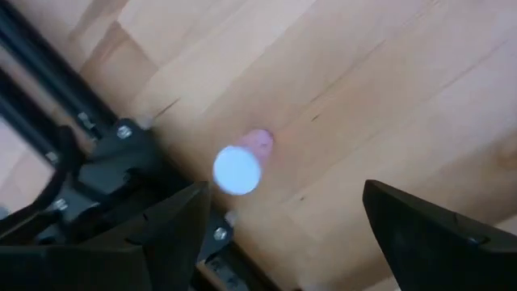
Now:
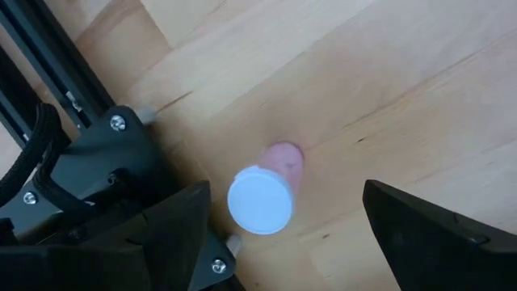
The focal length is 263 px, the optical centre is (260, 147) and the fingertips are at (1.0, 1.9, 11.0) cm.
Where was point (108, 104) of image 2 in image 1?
[113, 118]
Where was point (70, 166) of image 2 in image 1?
[92, 172]
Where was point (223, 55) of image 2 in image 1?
[200, 66]
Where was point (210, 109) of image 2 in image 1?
[196, 110]
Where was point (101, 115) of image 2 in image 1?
[110, 128]
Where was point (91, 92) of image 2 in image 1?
[99, 110]
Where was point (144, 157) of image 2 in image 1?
[148, 156]
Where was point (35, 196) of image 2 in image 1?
[66, 200]
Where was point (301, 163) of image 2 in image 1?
[272, 142]
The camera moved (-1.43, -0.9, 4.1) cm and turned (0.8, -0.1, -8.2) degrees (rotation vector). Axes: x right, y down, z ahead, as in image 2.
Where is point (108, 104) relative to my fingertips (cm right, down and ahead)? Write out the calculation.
Same point in image 1: (113, 118)
Lens distortion: small
Corrected for the turn = (113, 118) rotated by (-0.8, 0.1, 8.2) degrees = (119, 101)
Disparity in x = 119 - 108 = 11 px
Pixels from centre = 119 - 260 = -141 px
Depth = (focal length · move right - pixels from centre · move ahead) / disparity = (263 · (-1.43) - (-141) · 4.1) / 11 = (-376.09 - (-578.1)) / 11 = 202.01 / 11 = 18.4 cm
Right of the camera ≈ -10.8 cm
Down from the camera ≈ -3.1 cm
Offset = (right, down, depth) - fingertips = (-10.8, -3.1, 18.4) - (1.0, 1.9, 11.0) = (-11.8, -5.0, 7.4) cm
Between the fingers? no
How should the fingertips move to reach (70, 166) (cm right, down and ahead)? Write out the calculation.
Same point in image 1: (92, 172)
Lens distortion: small
Corrected for the turn = (92, 172) rotated by (-0.8, 0.1, 8.2) degrees = (90, 151)
Disparity in x = 90 - 70 = 20 px
Pixels from centre = 90 - 260 = -170 px
Depth = (focal length · move right - pixels from centre · move ahead) / disparity = (263 · (-1.43) - (-170) · 4.1) / 20 = (-376.09 - (-697)) / 20 = 320.91 / 20 = 16.0 cm
Right of the camera ≈ -11.7 cm
Down from the camera ≈ 1.1 cm
Offset = (right, down, depth) - fingertips = (-11.7, 1.1, 16.0) - (1.0, 1.9, 11.0) = (-12.7, -0.8, 5.0) cm
Between the fingers? no
